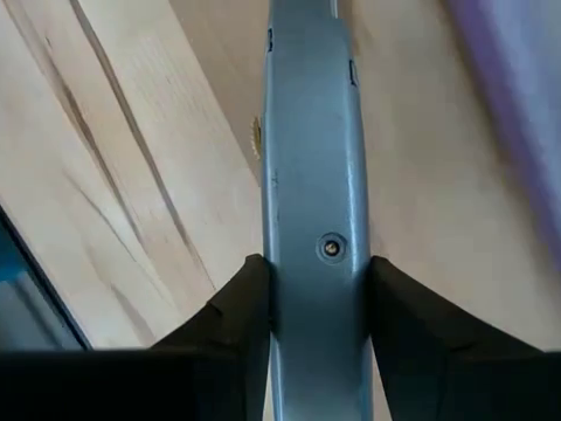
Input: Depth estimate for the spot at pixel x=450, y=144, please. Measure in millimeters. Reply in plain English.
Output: Seen from the camera, the spot at pixel x=450, y=144 lies at a depth of 136 mm.
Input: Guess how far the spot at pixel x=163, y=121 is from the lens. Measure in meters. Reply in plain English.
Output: Relative to the camera, the spot at pixel x=163, y=121 sits at a depth of 0.177 m.
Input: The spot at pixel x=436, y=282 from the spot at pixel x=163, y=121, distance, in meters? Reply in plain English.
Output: The spot at pixel x=436, y=282 and the spot at pixel x=163, y=121 are 0.141 m apart.
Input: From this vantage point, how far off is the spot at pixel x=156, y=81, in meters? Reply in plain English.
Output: The camera is separated from the spot at pixel x=156, y=81 by 0.171 m.
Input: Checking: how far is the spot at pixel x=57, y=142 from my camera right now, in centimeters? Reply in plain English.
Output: The z-distance from the camera to the spot at pixel x=57, y=142 is 20.8 cm.
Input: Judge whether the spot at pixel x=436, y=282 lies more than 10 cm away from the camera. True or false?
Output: True
